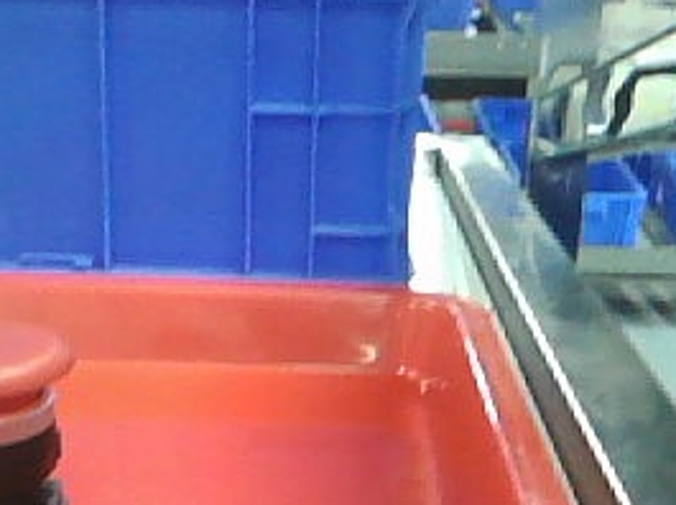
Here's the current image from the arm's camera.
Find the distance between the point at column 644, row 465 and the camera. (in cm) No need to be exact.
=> The depth is 34 cm.
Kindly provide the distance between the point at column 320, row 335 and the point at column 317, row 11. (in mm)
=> My estimate is 150 mm.
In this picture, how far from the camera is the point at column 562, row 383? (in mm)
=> I'd estimate 391 mm.
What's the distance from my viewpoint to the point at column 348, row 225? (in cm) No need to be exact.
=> Around 56 cm.
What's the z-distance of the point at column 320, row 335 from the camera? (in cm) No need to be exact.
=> 46 cm, roughly.
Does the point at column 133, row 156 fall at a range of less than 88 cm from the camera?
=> Yes.
